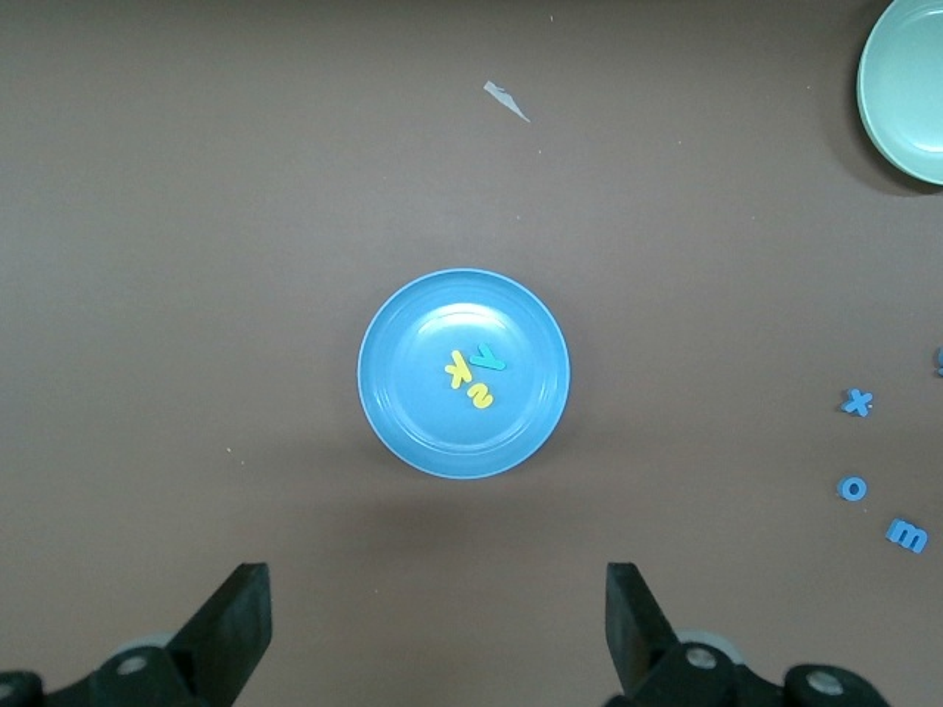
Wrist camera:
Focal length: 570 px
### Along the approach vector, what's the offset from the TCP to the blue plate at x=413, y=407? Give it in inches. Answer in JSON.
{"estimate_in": 15.2}

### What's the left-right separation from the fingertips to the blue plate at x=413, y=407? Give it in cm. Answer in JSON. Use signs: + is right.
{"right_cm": -5.1}

